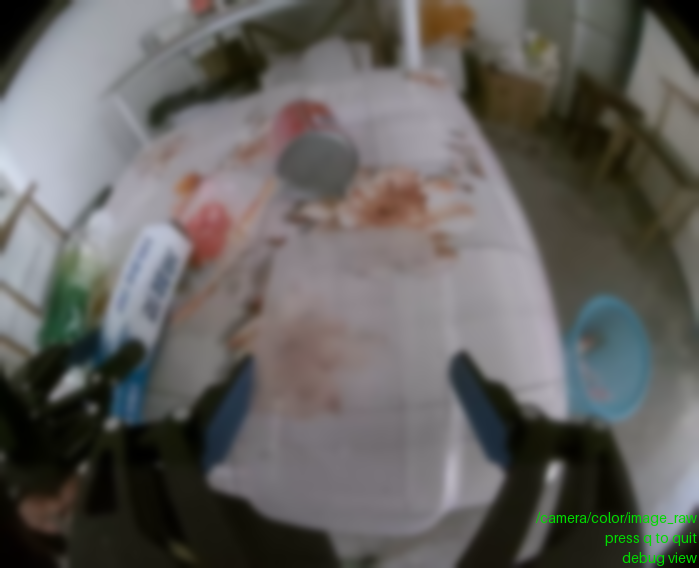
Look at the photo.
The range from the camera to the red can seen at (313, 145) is 17 cm.
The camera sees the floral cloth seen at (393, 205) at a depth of 20 cm.
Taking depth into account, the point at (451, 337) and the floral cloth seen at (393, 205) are 11 cm apart.
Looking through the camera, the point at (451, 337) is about 15 cm away.
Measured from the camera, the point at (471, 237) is 18 cm away.
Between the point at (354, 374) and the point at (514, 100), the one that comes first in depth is the point at (354, 374).
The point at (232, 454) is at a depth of 13 cm.
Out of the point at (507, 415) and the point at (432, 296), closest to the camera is the point at (507, 415).
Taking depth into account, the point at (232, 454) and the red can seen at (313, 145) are 21 cm apart.
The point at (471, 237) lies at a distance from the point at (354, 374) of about 12 cm.
